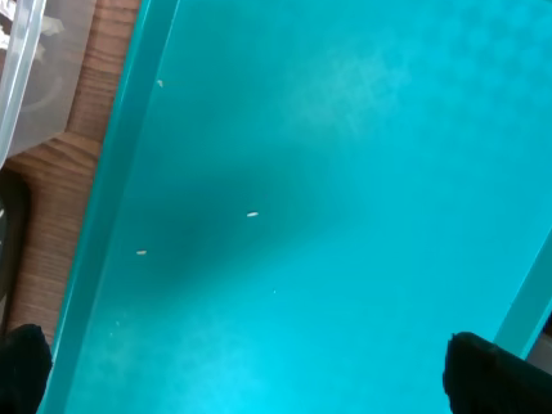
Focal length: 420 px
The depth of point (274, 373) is 0.294 m.
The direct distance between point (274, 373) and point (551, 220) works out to 0.211 m.
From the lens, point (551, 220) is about 0.284 m away.
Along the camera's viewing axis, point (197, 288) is 0.272 m out.
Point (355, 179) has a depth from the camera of 0.265 m.
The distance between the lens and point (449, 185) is 0.272 m.
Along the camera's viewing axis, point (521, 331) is 0.291 m out.
